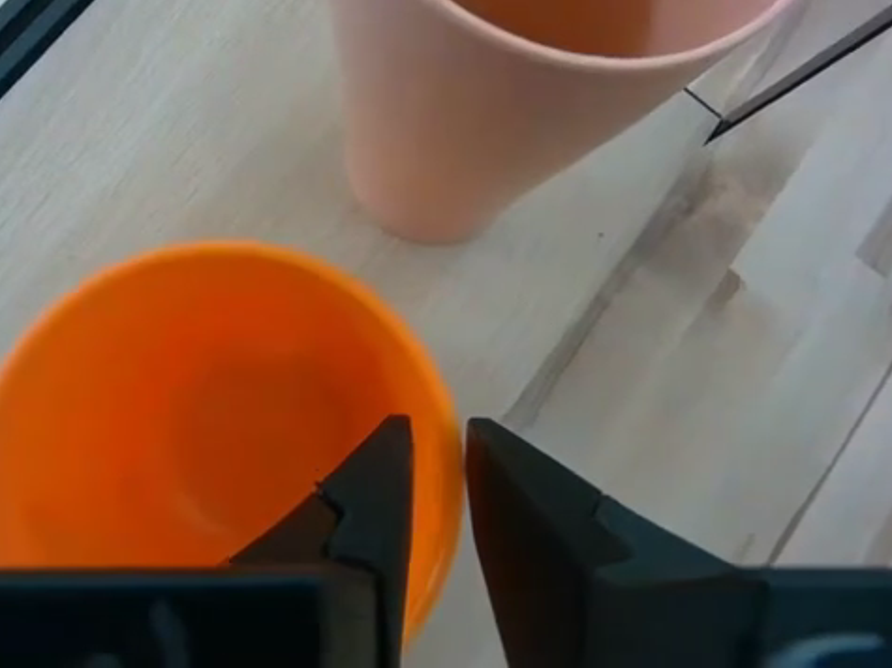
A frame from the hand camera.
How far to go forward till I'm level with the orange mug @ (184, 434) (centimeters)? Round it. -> Approximately 4 cm
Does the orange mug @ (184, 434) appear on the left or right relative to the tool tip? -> Left
